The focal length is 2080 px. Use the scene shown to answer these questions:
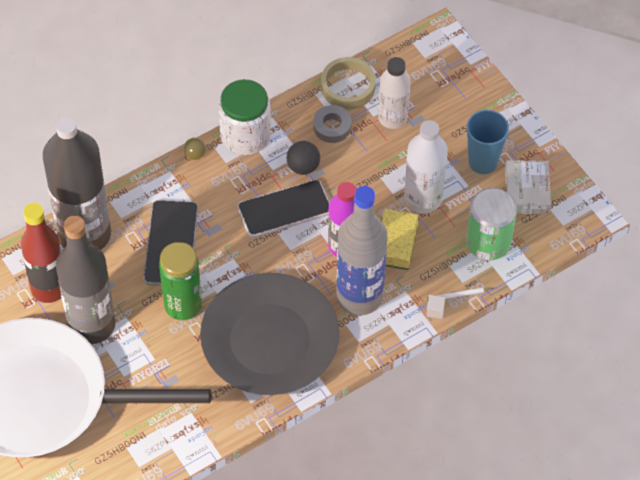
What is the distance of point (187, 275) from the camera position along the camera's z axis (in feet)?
10.505

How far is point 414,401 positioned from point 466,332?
18.8cm

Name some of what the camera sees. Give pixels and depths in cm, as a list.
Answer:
- jar (244, 117): 338.6 cm

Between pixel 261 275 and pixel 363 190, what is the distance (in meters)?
0.318

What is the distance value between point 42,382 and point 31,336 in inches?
3.06

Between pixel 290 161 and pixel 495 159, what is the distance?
33.7cm

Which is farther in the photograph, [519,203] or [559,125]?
[559,125]

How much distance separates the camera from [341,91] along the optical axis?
11.641 ft

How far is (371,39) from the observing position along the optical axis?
4.525m

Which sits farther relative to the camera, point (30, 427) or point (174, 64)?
point (174, 64)

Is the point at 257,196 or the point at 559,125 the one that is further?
the point at 559,125

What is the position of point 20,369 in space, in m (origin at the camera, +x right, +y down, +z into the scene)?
(-0.469, 0.203, 3.263)

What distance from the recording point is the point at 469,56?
3.589 meters

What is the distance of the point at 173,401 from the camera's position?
3.177 meters

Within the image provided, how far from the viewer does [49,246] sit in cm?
320.5

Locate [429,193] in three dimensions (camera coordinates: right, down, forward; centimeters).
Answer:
(17.7, -7.5, 337.2)

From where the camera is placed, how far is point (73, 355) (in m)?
3.268

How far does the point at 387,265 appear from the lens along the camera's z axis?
336.5 centimetres
